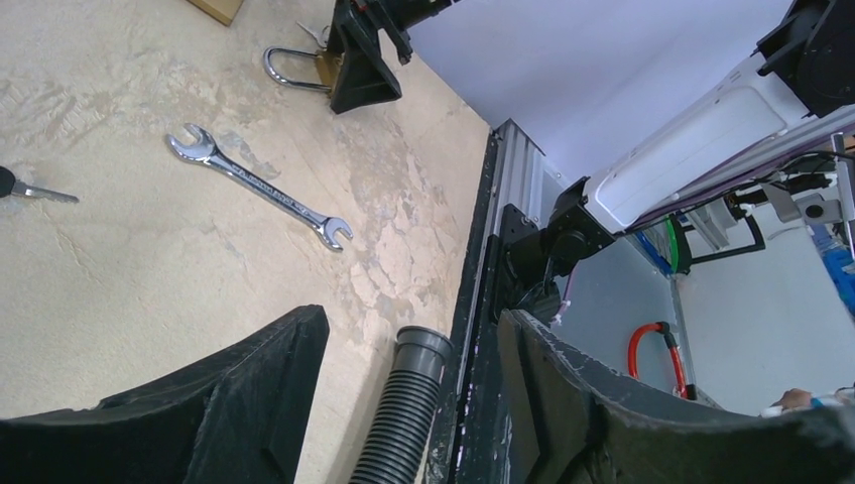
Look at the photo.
lateral correction for the silver wrench at pixel x=200, y=153 ... left
the silver wrench at pixel x=200, y=153 along-axis offset from the gripper tips ... 21 centimeters
L/R offset from the gripper to the small key at pixel x=13, y=187 ... left: 25 centimeters
TCP to the small key at pixel x=13, y=187 along tool axis ... 12 centimeters
